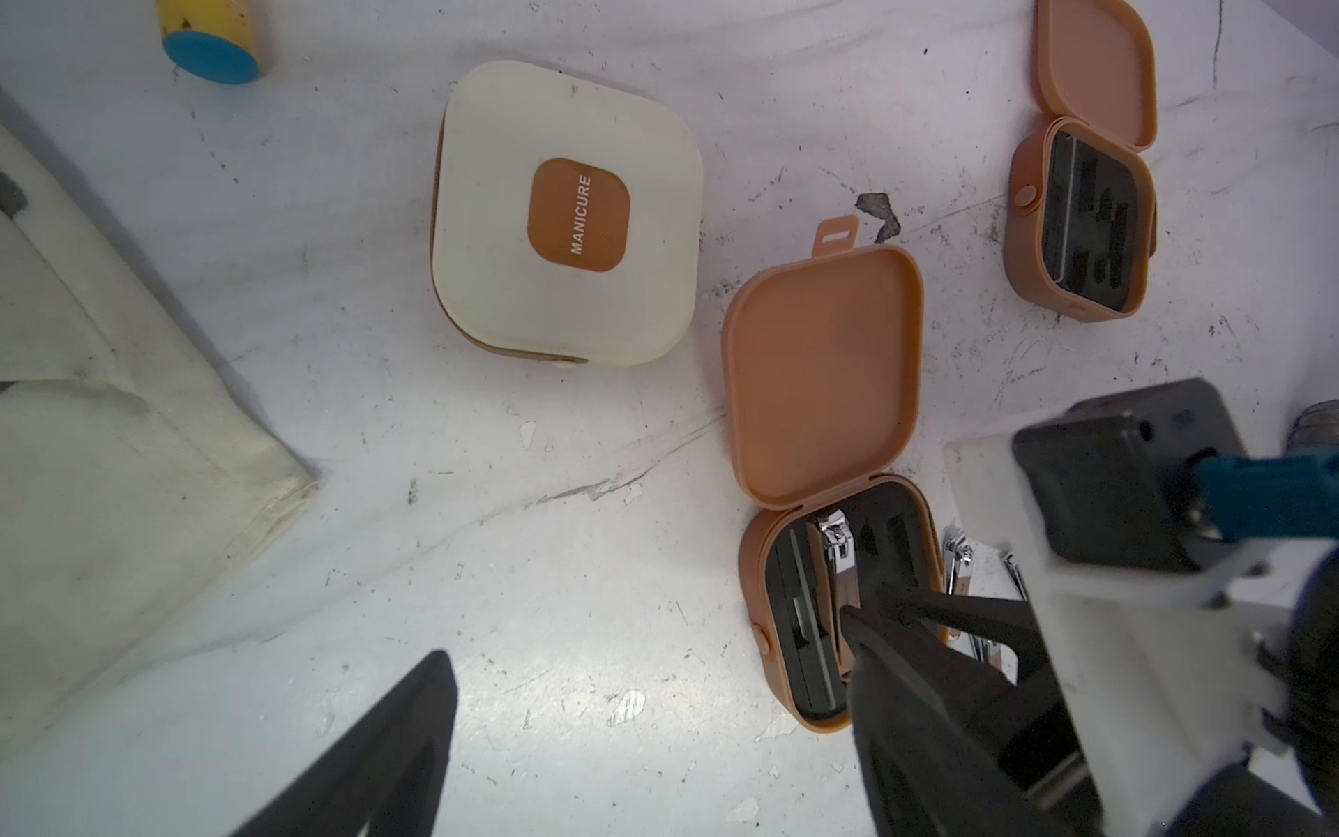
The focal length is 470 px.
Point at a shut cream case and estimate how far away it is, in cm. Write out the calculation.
Position in the image: (565, 217)
Edges: (556, 359), (579, 78)
Apparent span = √((579 - 556)² + (359 - 78)²) = 282 px
Physical span ≈ 10.9 cm
Depth = focal length × physical span / apparent span = 470 × 10.9 / 282 = 18.2 cm
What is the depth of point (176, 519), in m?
0.168
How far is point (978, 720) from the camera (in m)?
0.129
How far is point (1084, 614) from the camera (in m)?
0.106
